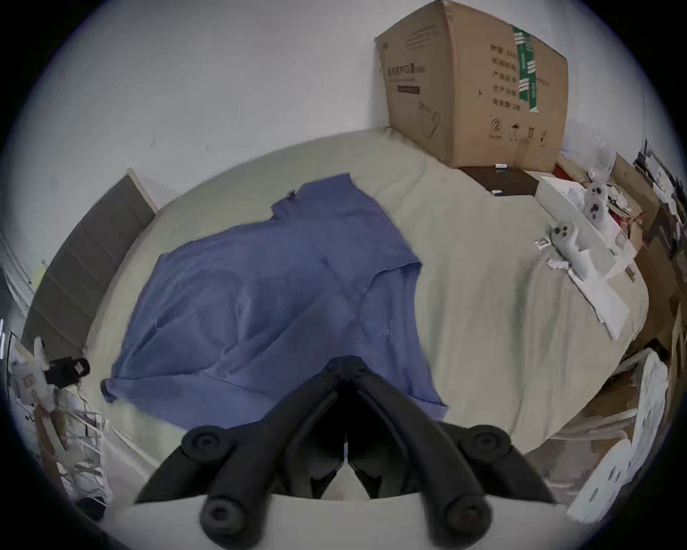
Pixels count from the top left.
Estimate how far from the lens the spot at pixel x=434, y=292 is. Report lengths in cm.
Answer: 24.7
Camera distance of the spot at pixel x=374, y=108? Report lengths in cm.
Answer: 77.3
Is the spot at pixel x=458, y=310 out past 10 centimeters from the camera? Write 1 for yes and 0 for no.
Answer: 1
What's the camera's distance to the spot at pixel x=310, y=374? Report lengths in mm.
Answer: 207
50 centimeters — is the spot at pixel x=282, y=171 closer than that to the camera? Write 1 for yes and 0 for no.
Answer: 0
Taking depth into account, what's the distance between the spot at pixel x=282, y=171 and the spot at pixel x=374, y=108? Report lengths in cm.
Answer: 60.7
